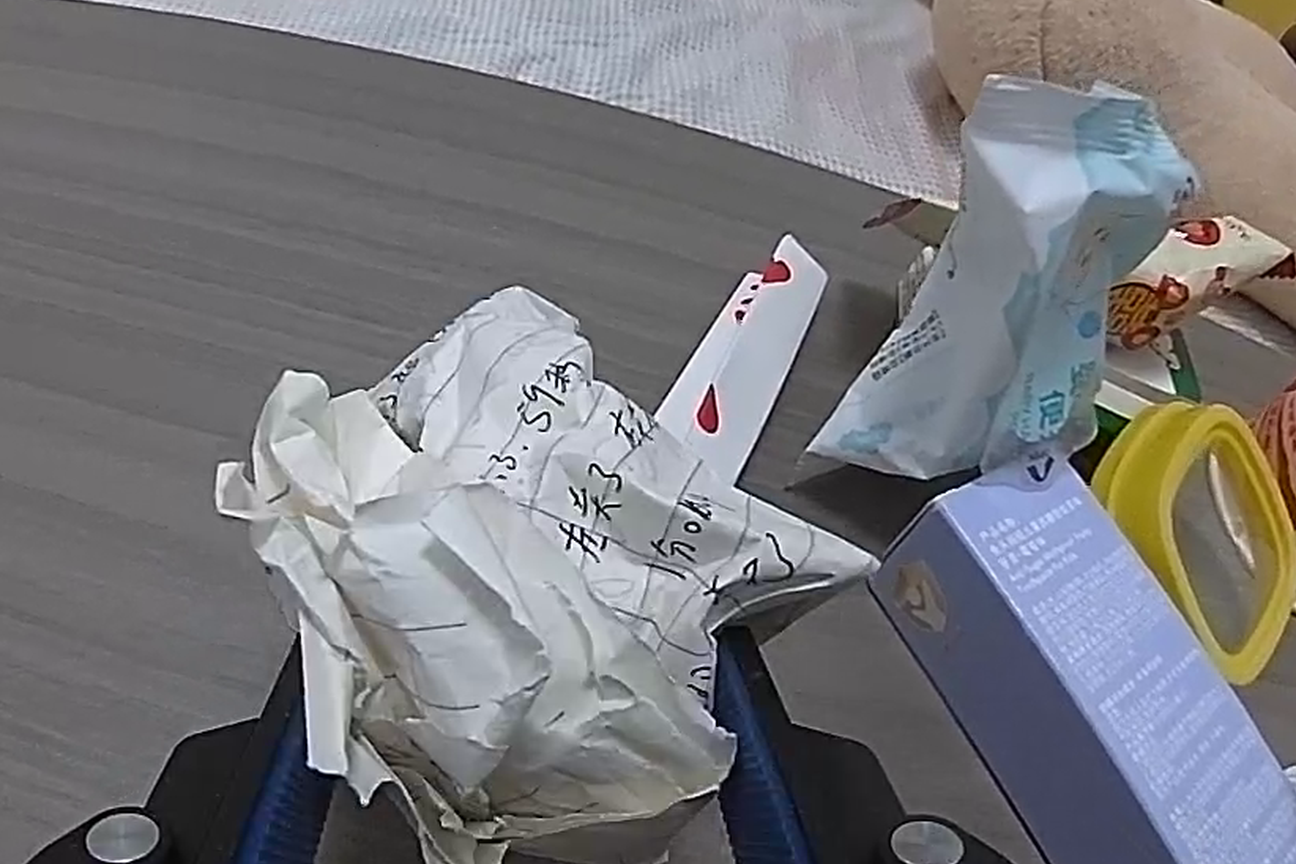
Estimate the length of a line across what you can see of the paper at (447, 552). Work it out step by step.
Physical size ≈ 6.3 cm
Edge pixels: (265, 407), (724, 772)
Size in pixels = √((724 − 265)² + (772 − 407)²) = 586 px
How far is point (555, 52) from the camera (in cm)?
50.1
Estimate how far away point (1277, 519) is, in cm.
19.3
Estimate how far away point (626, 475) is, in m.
0.11
